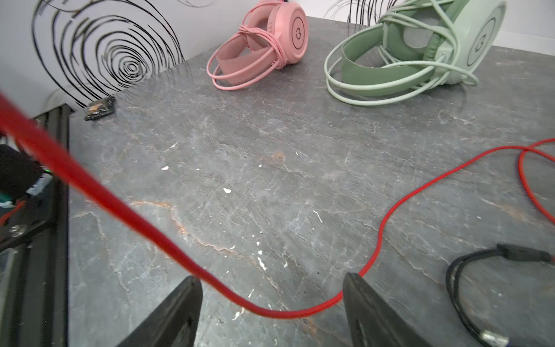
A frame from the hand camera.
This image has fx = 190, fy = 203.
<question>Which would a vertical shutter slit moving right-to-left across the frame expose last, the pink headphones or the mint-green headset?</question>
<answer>The pink headphones.</answer>
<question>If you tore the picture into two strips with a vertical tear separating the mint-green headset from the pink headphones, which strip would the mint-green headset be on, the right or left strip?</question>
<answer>Right.</answer>
